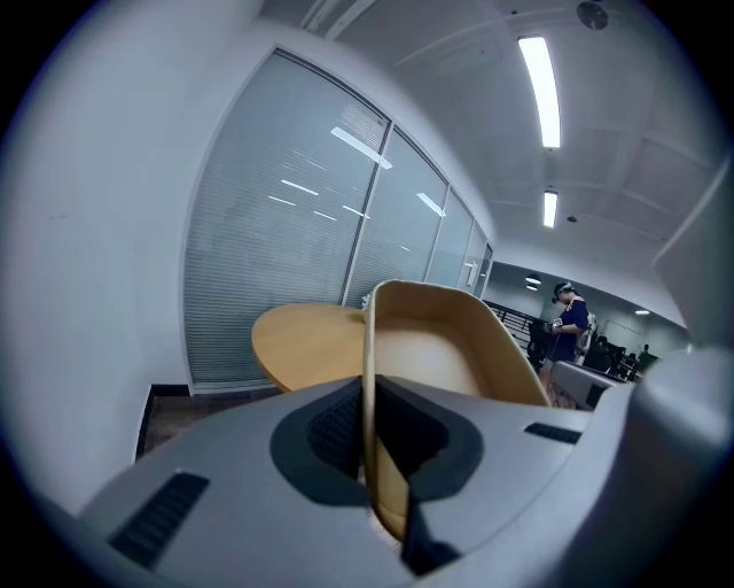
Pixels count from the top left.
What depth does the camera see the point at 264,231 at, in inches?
35.6in
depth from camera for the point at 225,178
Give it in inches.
26.3in
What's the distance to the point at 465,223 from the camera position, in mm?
2435mm
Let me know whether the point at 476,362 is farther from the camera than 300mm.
no
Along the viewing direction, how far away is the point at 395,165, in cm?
130.4cm
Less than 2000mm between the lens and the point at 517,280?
no
